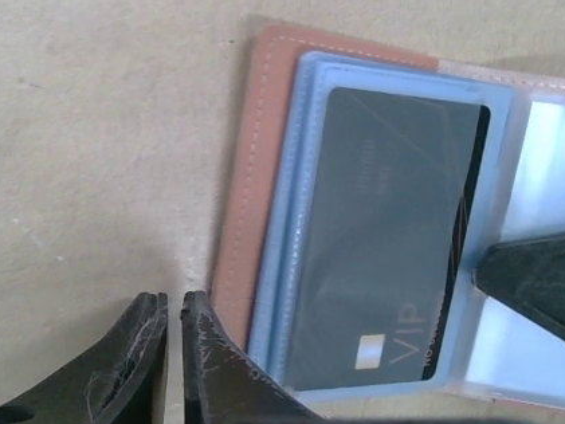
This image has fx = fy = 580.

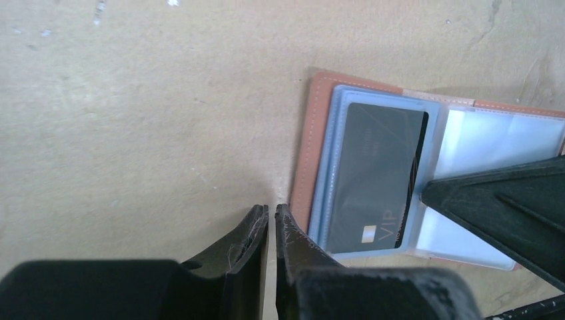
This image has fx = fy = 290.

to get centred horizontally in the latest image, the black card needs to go left.
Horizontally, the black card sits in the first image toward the right.
